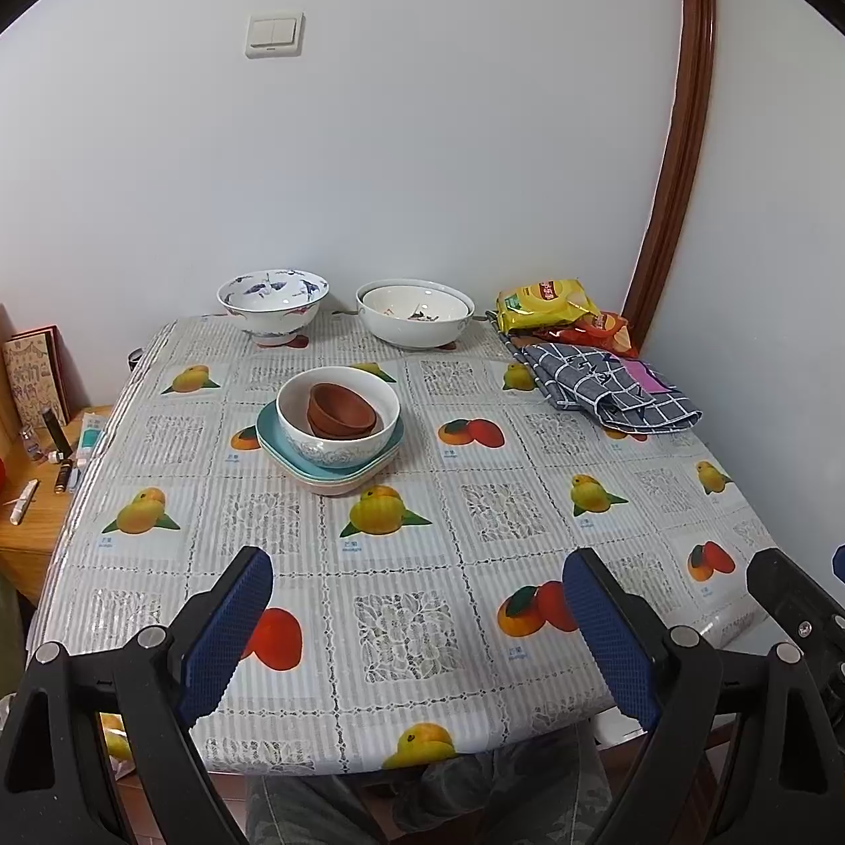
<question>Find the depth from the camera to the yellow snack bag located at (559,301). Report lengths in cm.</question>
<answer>approx. 67 cm</answer>
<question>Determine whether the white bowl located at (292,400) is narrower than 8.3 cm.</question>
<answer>nope</answer>
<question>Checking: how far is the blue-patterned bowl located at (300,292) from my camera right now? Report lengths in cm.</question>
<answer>approx. 65 cm</answer>
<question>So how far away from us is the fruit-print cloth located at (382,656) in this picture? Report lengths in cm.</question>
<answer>approx. 28 cm</answer>
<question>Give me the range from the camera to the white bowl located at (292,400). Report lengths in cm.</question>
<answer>approx. 39 cm</answer>
